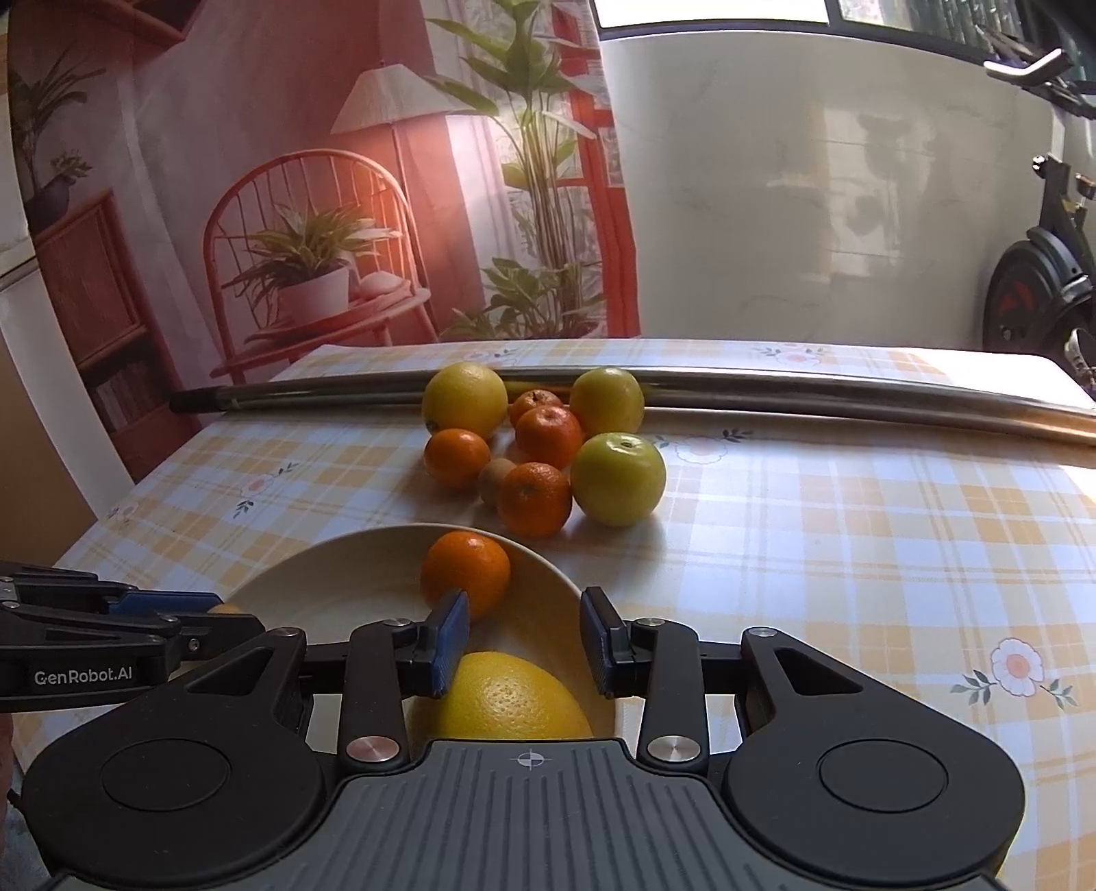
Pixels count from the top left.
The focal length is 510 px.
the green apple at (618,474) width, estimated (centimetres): 4.5
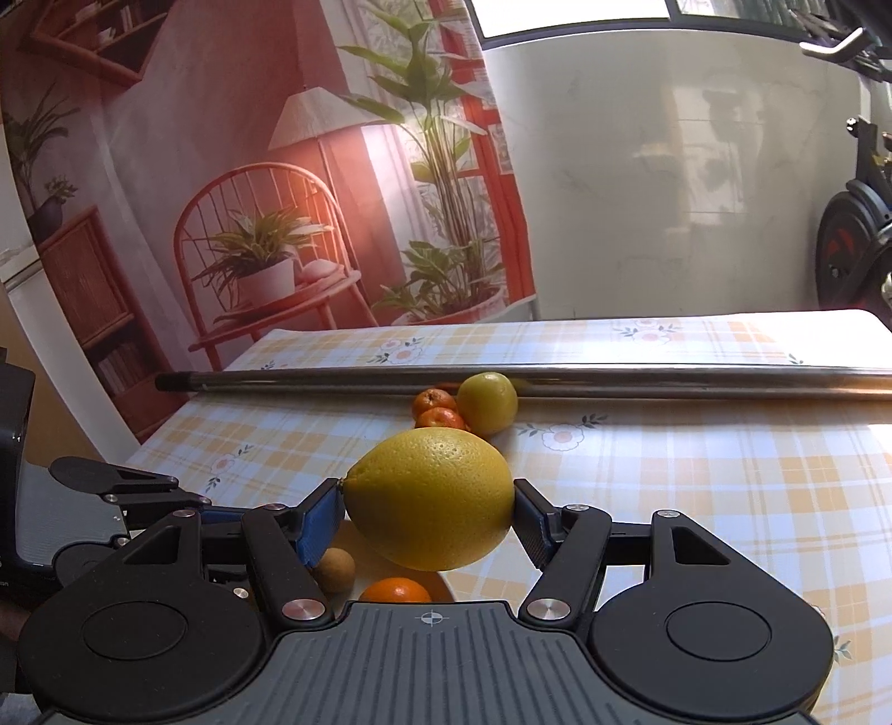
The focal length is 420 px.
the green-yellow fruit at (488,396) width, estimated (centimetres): 4.4
